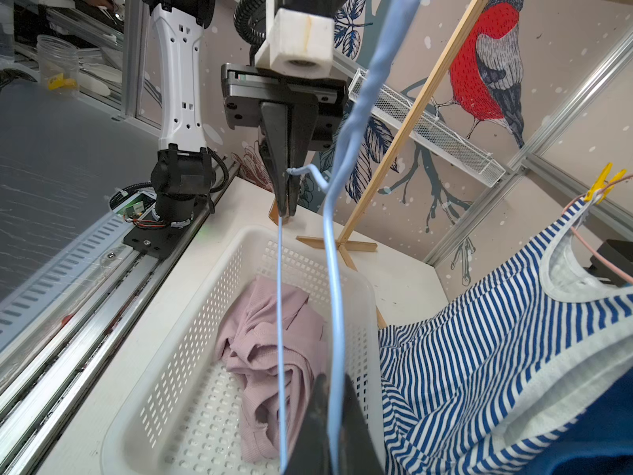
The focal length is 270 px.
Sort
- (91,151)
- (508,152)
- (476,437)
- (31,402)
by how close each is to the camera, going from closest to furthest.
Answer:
(476,437), (31,402), (91,151), (508,152)

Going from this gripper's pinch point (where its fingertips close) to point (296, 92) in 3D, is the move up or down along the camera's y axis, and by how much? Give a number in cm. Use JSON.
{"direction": "up", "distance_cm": 15.9}

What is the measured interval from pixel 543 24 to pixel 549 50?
5.9 cm

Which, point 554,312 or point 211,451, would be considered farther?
point 211,451

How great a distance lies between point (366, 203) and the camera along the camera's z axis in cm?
65.3

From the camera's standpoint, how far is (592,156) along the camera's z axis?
1.934 ft

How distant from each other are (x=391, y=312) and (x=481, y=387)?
0.352 meters

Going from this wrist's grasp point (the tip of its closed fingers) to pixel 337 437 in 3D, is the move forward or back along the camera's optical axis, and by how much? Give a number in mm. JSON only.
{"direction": "back", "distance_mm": 28}

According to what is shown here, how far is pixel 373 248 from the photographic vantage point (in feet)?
2.616

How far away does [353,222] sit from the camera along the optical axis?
684mm

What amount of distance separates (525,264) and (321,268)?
0.329 meters

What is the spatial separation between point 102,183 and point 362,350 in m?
0.558

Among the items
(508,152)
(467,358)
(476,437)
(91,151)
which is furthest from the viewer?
(508,152)

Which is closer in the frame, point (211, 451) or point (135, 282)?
point (211, 451)

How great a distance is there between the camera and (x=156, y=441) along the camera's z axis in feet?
0.966

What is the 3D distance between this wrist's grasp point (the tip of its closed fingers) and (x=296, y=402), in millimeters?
275

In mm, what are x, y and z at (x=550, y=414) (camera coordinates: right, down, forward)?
(187, 131, 203)

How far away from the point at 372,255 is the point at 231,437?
55.5cm

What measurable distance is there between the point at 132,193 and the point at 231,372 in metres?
0.385

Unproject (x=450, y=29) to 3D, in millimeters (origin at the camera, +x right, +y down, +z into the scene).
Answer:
(313, -453, 601)

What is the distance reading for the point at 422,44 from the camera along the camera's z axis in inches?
24.44

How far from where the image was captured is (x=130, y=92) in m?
0.695

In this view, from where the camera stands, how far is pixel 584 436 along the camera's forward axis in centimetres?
22.0

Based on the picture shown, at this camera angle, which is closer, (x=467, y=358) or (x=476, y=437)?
(x=476, y=437)

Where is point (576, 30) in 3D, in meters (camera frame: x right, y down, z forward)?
(0.604, -0.449, 0.581)

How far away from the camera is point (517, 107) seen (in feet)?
2.228

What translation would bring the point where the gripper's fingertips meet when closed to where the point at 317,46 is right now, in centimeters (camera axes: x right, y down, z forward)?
(-0.5, -14.6, 4.8)
